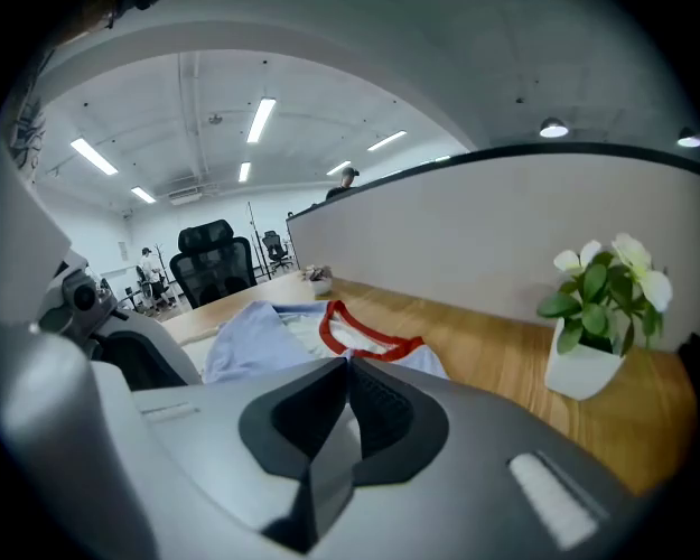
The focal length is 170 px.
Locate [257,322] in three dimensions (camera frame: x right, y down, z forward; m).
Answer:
(-0.202, 0.092, 0.339)

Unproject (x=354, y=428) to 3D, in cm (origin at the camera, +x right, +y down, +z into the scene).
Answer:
(0.4, 12.9, 12.0)

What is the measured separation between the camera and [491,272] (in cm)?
20.9

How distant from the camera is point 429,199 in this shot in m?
0.245

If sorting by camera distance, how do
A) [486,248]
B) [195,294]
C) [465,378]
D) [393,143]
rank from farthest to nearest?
[393,143]
[195,294]
[486,248]
[465,378]

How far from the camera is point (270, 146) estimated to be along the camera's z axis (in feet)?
11.830

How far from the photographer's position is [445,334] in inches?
8.62

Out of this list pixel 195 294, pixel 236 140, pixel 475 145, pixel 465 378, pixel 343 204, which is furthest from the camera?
pixel 236 140

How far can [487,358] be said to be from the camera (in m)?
0.158

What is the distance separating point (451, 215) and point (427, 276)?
119 millimetres

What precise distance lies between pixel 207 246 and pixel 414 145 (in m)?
5.415

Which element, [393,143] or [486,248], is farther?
[393,143]

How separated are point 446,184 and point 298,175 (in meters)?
6.669

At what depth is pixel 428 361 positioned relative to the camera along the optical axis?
17.3 centimetres

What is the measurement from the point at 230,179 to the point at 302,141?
258.7cm

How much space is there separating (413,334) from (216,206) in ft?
20.735

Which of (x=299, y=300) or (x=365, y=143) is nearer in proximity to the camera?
(x=299, y=300)

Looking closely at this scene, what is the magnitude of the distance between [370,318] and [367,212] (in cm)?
22.6

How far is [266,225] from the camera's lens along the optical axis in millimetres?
5120

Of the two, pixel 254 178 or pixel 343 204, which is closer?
pixel 343 204

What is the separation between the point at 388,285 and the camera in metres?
0.393

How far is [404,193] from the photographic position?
0.897 feet

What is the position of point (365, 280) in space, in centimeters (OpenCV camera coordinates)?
(4.2, 0.1, 45.1)
